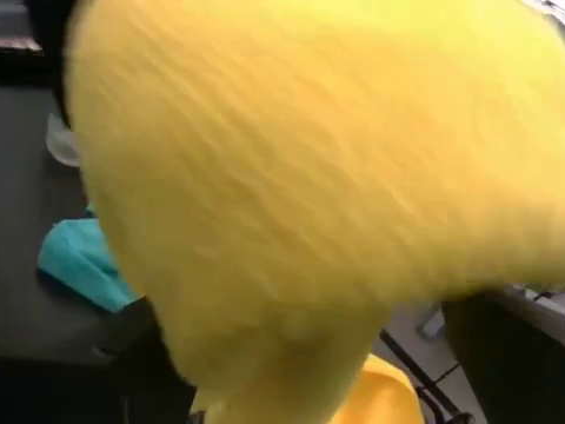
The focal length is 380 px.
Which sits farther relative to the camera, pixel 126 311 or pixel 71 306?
pixel 71 306

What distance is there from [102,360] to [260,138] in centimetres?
4.1

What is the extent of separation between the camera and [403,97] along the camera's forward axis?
6.2 cm

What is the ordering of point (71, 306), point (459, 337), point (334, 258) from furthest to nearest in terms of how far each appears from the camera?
point (71, 306) → point (459, 337) → point (334, 258)

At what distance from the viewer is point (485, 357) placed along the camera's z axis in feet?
0.271

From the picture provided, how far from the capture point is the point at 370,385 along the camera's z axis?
35.0 centimetres

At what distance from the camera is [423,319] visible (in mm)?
1920

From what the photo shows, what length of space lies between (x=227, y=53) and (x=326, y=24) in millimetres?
17

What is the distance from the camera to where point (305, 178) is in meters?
0.061

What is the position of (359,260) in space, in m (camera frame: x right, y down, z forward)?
(0.012, 0.008, 0.061)

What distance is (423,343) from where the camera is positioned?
1.802 m

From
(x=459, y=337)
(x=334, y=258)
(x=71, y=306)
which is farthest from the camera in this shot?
(x=71, y=306)

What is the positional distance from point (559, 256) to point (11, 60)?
30.38 inches

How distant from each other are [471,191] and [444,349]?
6.757ft

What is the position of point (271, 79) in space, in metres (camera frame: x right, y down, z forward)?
(-0.002, -0.022, 0.062)

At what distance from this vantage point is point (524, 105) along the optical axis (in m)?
0.064

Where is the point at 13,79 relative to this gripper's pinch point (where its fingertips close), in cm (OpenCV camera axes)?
(-42.5, -22.1, 48.9)

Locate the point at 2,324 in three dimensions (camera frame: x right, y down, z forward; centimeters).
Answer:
(-24.9, 10.0, 34.9)

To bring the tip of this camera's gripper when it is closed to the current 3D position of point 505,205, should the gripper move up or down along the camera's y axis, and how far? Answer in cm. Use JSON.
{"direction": "up", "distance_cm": 2.0}

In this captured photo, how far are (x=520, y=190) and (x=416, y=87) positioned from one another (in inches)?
0.98

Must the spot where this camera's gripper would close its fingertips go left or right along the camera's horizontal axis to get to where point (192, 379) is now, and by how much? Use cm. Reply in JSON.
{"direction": "left", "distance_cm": 3.3}

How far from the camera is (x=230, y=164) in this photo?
0.204ft

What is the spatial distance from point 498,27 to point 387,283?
0.160 feet

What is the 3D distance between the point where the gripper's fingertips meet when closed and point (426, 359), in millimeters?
1871

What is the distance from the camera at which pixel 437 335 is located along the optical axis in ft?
6.228

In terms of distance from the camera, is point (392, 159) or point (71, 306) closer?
point (392, 159)
